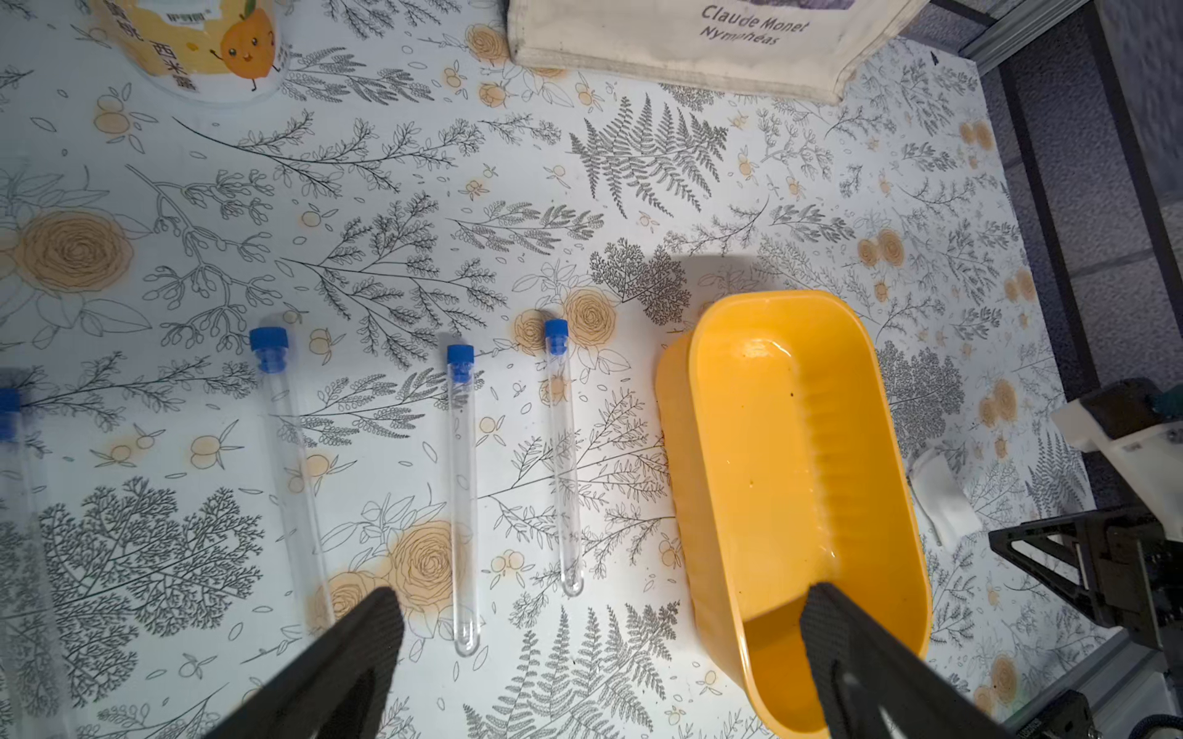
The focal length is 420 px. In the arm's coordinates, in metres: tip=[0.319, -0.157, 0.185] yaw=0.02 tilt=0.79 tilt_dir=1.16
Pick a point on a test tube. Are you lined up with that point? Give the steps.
Test tube: at (556, 327)
Spot straight below the gripper: (487, 523)
Error right in the picture ≈ 0.035 m
Error up in the picture ≈ 0.112 m
Picture right, in the arm's axes = (cos(yaw), sin(yaw)) = (cos(0.02), sin(0.02)) = (1.000, 0.020)
Picture up, in the arm's axes = (-sin(yaw), cos(yaw)) = (-0.020, 1.000)
Move = error right * picture right + error up * picture up = 0.035 * (1.000, 0.020) + 0.112 * (-0.020, 1.000) = (0.033, 0.113) m
Goal = tip + move = (0.319, -0.157) + (0.033, 0.113) = (0.352, -0.044) m
Length of the move = sqrt(0.033^2 + 0.113^2) = 0.118 m
Lined up (within 0.02 m)? 0.118 >= 0.02, so no
